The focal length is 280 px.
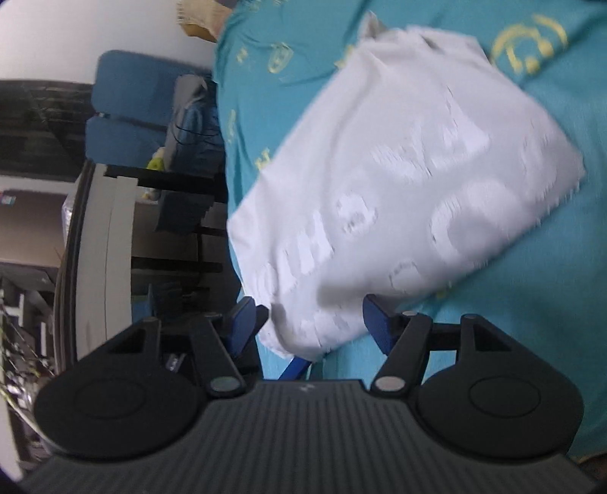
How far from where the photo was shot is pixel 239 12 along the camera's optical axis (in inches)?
24.19

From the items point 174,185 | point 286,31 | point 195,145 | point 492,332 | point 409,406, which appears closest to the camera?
point 409,406

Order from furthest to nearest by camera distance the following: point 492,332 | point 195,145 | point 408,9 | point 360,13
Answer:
point 195,145, point 360,13, point 408,9, point 492,332

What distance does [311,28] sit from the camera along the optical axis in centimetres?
33.2

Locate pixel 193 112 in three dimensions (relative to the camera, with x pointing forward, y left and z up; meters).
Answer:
(0.931, 0.436, 0.469)

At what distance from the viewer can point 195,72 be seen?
114.5cm

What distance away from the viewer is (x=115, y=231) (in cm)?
66.8

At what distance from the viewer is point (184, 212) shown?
1.29 meters

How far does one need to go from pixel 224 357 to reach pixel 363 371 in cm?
18.9

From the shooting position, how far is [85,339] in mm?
486

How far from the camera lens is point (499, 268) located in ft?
0.47

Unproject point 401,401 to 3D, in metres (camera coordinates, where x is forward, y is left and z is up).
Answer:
(0.052, -0.021, -0.036)

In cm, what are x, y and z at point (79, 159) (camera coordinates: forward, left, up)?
(139.5, 155.7, 52.3)

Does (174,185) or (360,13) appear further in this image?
(174,185)

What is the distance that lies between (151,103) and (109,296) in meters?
1.05

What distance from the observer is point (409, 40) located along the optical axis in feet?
0.56

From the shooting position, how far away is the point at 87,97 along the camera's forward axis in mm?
1048

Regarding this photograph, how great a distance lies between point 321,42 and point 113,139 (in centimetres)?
141.5

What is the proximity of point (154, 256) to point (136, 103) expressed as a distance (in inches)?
33.79

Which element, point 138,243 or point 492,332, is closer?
point 492,332

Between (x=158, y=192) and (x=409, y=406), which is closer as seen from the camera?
(x=409, y=406)

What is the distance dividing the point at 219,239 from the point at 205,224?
0.13 m

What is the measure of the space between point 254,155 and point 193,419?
0.43 meters
